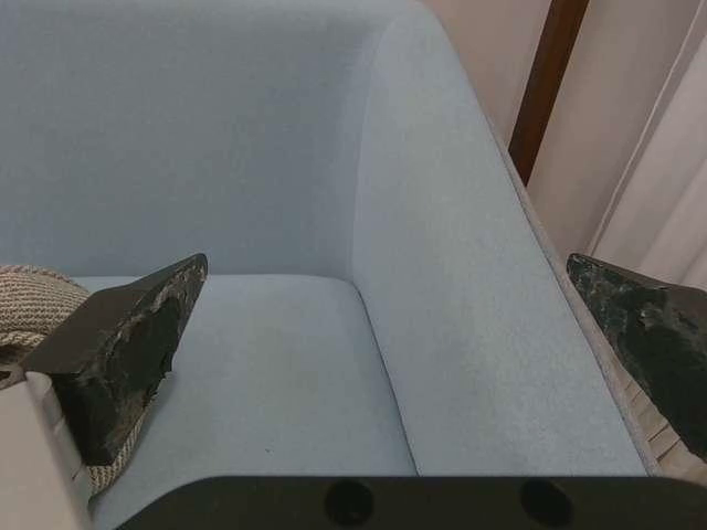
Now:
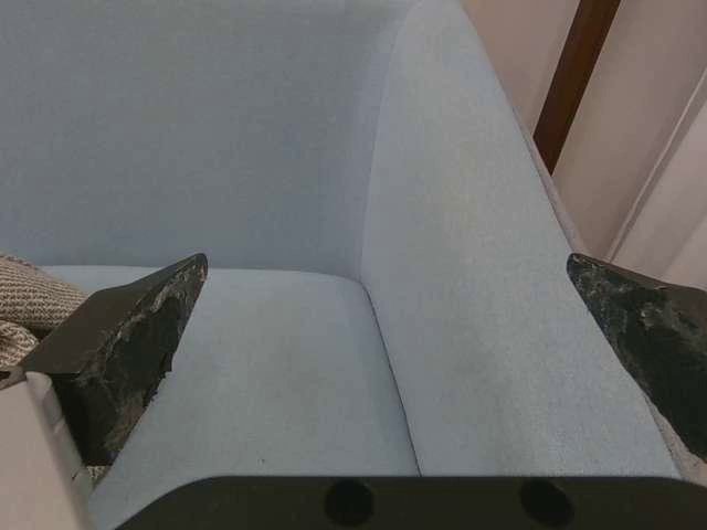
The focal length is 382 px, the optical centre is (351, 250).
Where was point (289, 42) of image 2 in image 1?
[276, 58]
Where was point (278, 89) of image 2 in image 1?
[267, 103]
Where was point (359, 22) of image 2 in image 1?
[342, 37]
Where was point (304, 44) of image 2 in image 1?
[290, 59]
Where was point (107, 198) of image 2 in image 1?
[106, 211]
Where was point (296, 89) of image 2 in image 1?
[284, 102]
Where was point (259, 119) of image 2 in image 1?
[249, 131]
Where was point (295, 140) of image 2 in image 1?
[285, 150]
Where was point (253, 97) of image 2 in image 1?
[243, 111]
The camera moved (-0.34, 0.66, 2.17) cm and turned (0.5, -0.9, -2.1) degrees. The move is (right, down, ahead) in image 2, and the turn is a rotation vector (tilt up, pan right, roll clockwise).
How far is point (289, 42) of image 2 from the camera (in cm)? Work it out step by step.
In image 1: (276, 58)
Lens distortion: small
Corrected for the turn = (276, 58) rotated by (-0.5, 0.9, 2.1) degrees = (289, 60)
Shift in y = 60 − 42 = 18 px
Pixels from centre = 60 − 250 = -190 px
Depth = (focal length × move down − pixels from centre × move ahead) ÷ shift = (382 × 0.66 − (-190) × 2.17) ÷ 18 = (252.12 − (-412.3)) ÷ 18 = 664.42 ÷ 18 = 36.9 cm
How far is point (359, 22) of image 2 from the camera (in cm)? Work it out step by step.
In image 1: (342, 37)
Lens distortion: small
Corrected for the turn = (342, 37) rotated by (-0.5, 0.9, 2.1) degrees = (356, 41)
Shift in y = 41 − 22 = 19 px
Pixels from centre = 41 − 250 = -209 px
Depth = (focal length × move down − pixels from centre × move ahead) ÷ shift = (382 × 0.66 − (-209) × 2.17) ÷ 19 = (252.12 − (-453.53)) ÷ 19 = 705.65 ÷ 19 = 37.1 cm
